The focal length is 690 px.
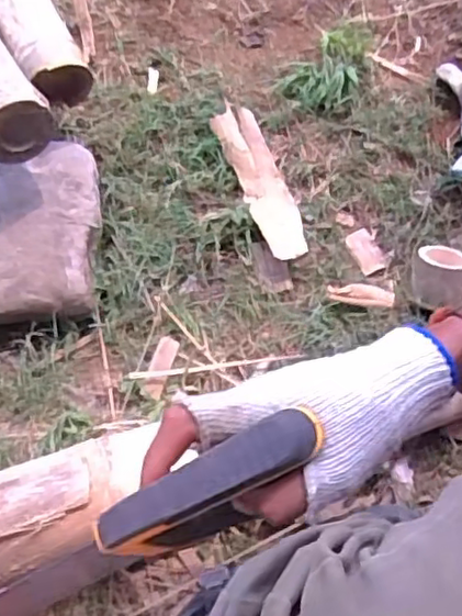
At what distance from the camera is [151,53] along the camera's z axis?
851mm

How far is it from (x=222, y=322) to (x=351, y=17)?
17.25 inches

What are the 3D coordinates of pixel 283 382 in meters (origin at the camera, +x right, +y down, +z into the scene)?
(0.043, 0.060, 0.559)

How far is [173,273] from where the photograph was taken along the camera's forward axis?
0.78 meters

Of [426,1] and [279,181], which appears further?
[426,1]

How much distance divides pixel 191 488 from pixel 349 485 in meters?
0.08

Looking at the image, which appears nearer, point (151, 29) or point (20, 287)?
point (20, 287)

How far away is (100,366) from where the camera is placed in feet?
2.52

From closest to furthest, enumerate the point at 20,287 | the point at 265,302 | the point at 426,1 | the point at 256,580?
1. the point at 256,580
2. the point at 20,287
3. the point at 265,302
4. the point at 426,1

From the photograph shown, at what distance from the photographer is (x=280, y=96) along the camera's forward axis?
0.84m

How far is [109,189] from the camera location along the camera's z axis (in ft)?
2.61

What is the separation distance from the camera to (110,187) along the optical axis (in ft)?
2.61

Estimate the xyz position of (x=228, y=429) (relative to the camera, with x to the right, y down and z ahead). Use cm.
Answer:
(-0.1, 6.3, 36.3)

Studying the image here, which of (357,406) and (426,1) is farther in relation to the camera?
(426,1)

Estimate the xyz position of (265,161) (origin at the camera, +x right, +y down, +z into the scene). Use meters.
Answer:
(0.041, -0.175, 0.810)

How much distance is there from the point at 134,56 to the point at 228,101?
134mm

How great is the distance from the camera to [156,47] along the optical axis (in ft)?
2.81

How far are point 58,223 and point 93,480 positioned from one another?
0.936ft

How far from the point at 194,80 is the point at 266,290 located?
0.28 meters

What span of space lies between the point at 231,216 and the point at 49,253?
8.27 inches

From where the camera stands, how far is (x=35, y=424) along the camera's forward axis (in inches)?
28.87

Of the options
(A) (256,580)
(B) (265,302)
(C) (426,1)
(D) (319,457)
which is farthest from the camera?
(C) (426,1)

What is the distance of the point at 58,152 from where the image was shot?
744 millimetres
